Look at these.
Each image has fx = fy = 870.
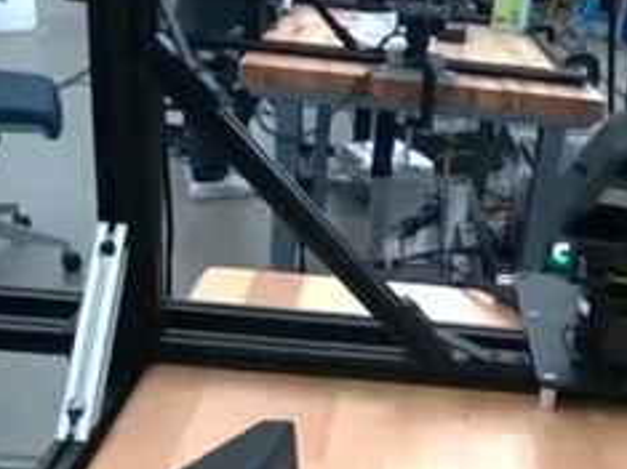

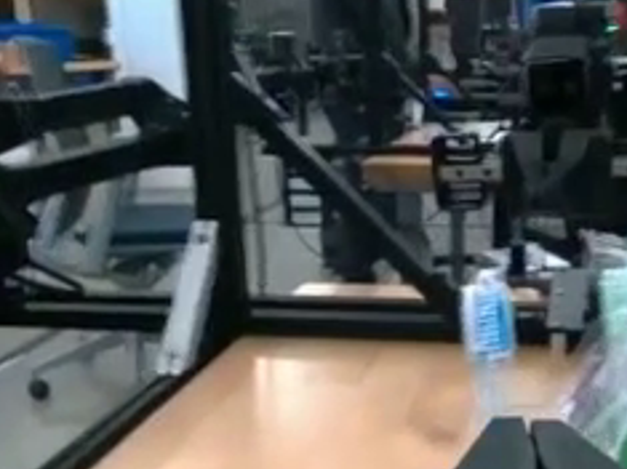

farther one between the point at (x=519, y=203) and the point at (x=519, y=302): The point at (x=519, y=302)
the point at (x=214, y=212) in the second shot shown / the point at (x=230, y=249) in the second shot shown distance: 1.4 in
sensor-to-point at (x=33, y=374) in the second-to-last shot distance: 89.3 in
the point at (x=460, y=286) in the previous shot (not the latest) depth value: 31.6 in
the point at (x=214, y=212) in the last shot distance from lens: 31.5 in
